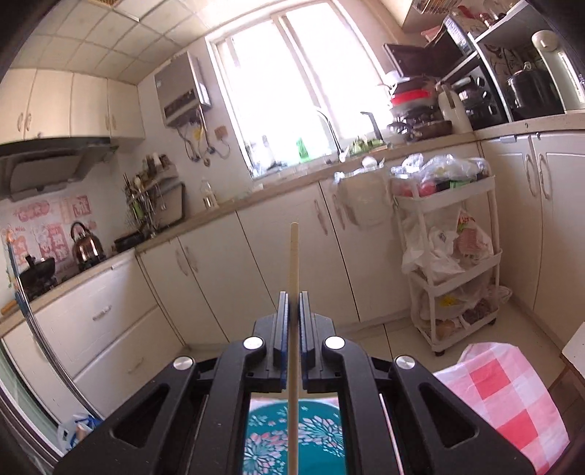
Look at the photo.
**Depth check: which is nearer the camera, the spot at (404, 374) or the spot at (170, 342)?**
The closer one is the spot at (404, 374).

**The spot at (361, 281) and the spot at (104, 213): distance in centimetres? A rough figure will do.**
About 193 cm apart.

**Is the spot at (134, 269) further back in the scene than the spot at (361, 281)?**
yes

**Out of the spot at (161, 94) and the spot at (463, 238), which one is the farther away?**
My answer is the spot at (161, 94).

